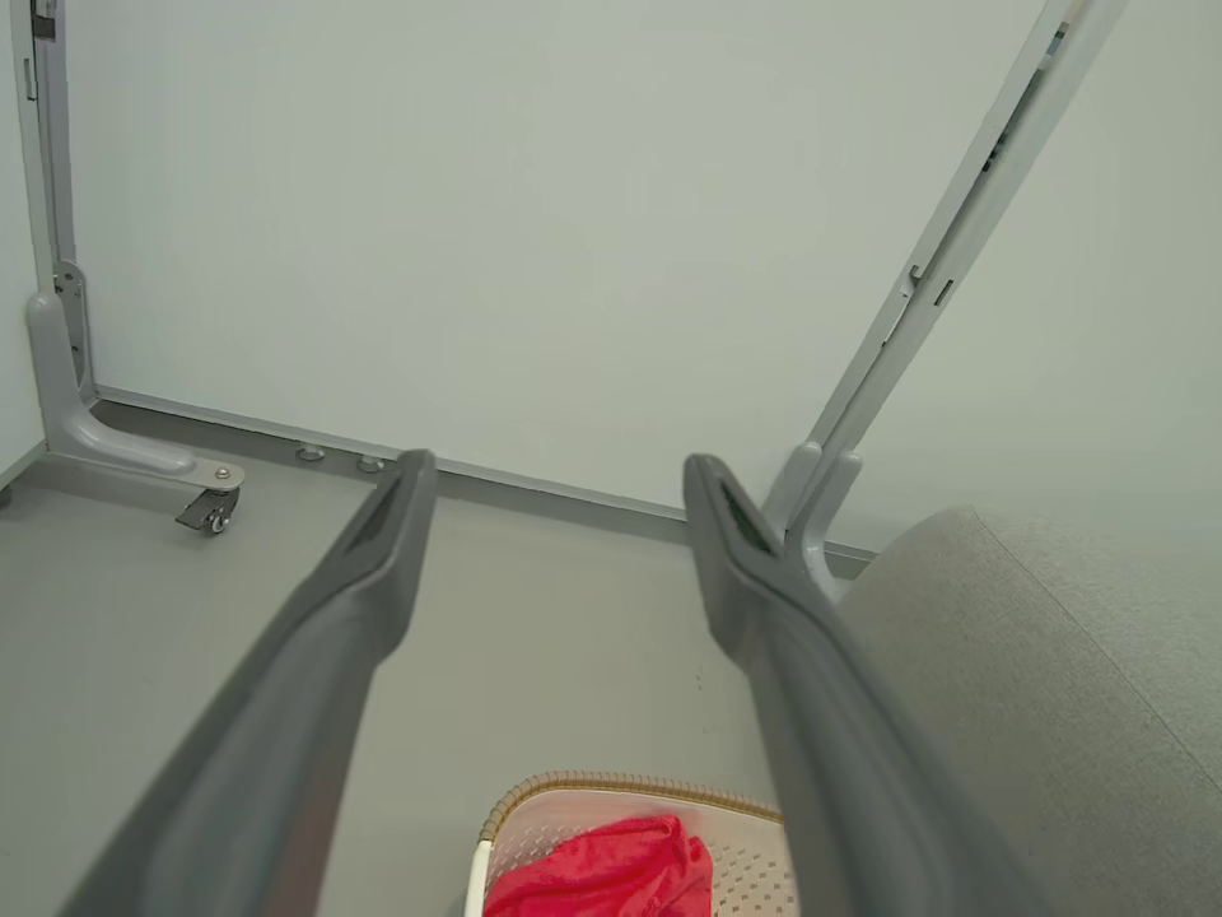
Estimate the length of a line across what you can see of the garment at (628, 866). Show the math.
Actual size ≈ 13.7 cm
Edges: (522, 866), (712, 866)
Size in the image = 712 - 522 = 190 px
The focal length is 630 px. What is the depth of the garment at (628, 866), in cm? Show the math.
Depth = focal length · actual size / size in the image = 630 · 13.7 / 190 = 45.4 cm
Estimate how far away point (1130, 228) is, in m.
0.74
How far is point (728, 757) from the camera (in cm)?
68.6
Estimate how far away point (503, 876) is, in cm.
45.4
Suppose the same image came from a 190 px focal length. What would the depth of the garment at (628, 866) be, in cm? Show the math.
Depth = focal length · actual size / size in the image = 190 · 13.7 / 190 = 13.7 cm
